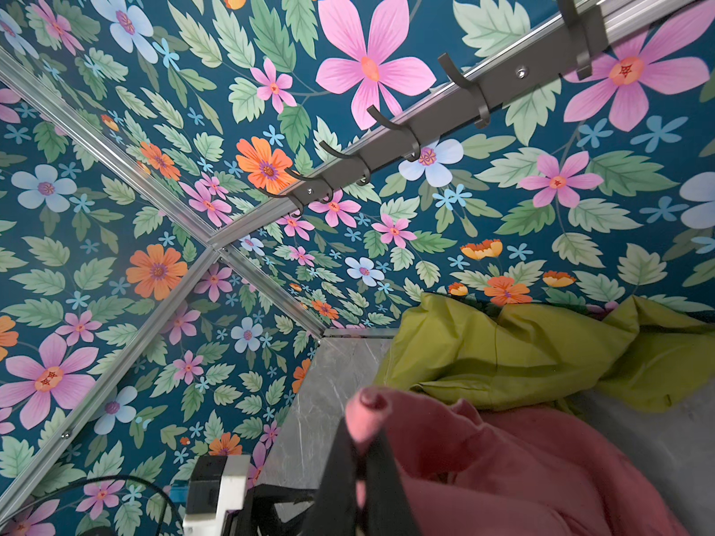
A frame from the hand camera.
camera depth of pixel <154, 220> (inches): 27.5
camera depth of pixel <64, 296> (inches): 22.8
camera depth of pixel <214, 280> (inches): 30.6
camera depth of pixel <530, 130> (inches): 12.2
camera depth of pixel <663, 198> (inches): 12.1
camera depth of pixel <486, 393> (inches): 15.9
